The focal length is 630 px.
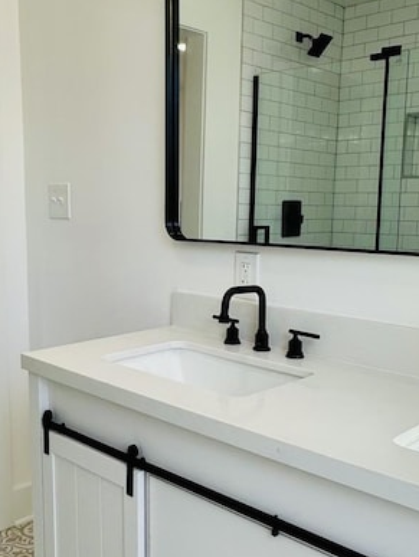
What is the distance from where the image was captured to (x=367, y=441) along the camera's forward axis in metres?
1.00

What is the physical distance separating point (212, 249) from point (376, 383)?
0.69 meters

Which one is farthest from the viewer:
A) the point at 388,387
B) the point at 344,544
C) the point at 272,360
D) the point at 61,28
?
the point at 61,28

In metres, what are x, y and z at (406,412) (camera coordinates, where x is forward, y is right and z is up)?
(1.15, 0.36, -0.25)

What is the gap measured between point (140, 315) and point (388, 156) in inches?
39.1

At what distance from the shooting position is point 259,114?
170 cm

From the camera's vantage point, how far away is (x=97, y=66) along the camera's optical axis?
7.02ft

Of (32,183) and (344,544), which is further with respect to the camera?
(32,183)

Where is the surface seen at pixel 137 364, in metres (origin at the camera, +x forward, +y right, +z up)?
(1.66, -0.19, -0.23)

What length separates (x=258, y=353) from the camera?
1.63 meters

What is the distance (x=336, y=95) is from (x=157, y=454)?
930mm

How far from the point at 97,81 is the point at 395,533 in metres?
1.74

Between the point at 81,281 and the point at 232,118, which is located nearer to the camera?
the point at 232,118

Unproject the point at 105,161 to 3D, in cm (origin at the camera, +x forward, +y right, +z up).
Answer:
(215, -35, 40)

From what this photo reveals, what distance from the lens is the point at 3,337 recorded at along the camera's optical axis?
2482 millimetres

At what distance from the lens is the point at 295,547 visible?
1.04m

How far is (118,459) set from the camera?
4.43 feet

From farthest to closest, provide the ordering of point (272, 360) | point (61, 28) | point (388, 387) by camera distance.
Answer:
1. point (61, 28)
2. point (272, 360)
3. point (388, 387)

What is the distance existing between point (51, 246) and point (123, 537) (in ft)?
4.32

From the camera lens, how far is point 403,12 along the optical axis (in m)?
1.38

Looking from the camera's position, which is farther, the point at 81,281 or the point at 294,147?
the point at 81,281

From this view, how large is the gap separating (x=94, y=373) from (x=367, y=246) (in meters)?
0.69

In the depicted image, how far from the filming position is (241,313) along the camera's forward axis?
1.76 metres
